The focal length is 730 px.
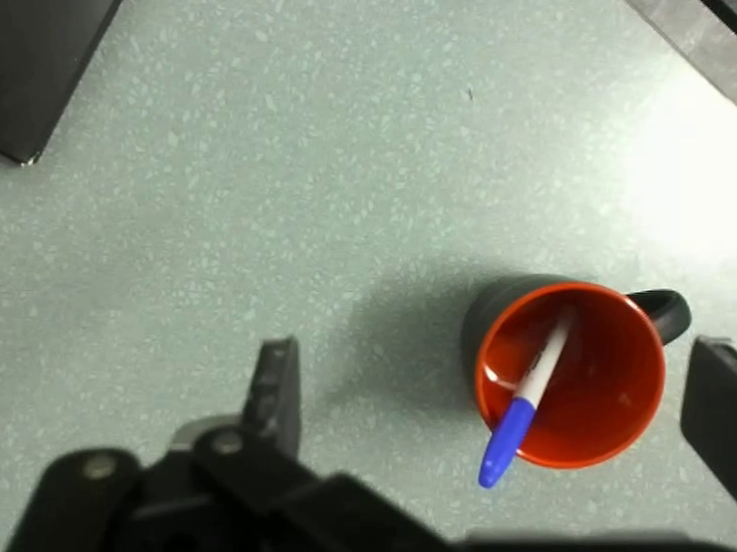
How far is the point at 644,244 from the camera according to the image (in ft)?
1.382

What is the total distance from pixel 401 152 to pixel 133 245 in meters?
0.158

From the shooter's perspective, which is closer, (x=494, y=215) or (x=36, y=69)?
(x=36, y=69)

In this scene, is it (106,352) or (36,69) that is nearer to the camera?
(36,69)

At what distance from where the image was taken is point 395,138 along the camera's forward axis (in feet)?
1.332

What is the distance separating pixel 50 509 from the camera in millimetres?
98

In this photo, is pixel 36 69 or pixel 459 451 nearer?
pixel 36 69

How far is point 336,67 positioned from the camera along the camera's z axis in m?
0.399

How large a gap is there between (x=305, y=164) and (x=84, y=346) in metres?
0.163

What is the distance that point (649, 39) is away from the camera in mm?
405

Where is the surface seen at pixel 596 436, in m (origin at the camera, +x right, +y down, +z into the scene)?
(0.111, 0.078, 0.359)

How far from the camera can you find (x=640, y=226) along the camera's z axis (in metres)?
0.420

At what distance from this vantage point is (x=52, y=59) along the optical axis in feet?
1.204

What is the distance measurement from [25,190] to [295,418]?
321 mm

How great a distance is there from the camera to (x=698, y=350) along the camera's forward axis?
15.8cm

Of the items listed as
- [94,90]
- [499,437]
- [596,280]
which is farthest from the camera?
[596,280]

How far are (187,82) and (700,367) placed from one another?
0.318 metres

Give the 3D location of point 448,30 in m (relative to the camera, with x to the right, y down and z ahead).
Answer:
(0.043, -0.134, 0.399)

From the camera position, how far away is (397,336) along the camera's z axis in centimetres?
42.1

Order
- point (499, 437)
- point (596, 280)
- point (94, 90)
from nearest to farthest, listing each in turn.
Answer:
point (499, 437) < point (94, 90) < point (596, 280)

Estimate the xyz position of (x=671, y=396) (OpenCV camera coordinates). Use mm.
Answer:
(178, 71, 435)

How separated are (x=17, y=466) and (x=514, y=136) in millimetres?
341

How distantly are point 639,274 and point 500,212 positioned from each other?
0.291 ft
